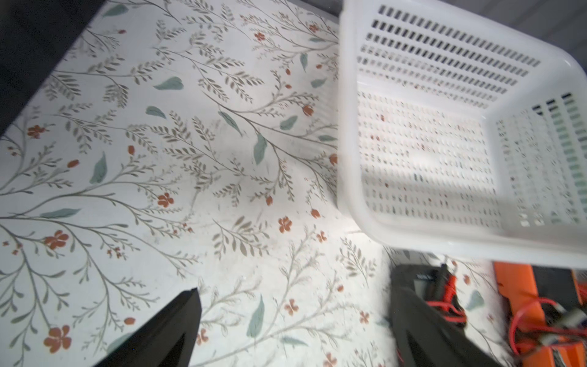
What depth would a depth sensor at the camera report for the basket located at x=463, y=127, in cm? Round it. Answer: Estimated at 34 cm.
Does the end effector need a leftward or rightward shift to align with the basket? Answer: right
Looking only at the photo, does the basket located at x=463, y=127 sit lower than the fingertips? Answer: No.
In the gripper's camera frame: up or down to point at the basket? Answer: Direction: up.
